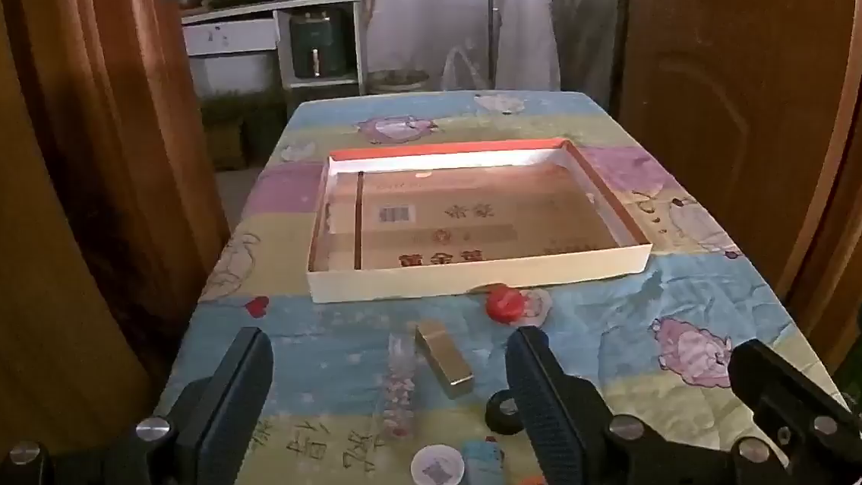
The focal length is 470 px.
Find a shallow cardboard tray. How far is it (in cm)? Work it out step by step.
Position in the image: (462, 215)
Edges: (314, 227), (625, 209)
Apparent span = √((625 - 314)² + (227 - 209)²) = 312 px
Actual span ≈ 31.5 cm
Depth = focal length · actual span / apparent span = 470 · 31.5 / 312 = 47.5 cm
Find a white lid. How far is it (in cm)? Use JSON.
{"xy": [436, 469], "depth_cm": 24.4}
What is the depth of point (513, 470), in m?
0.245
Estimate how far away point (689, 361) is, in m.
0.293
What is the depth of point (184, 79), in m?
0.381
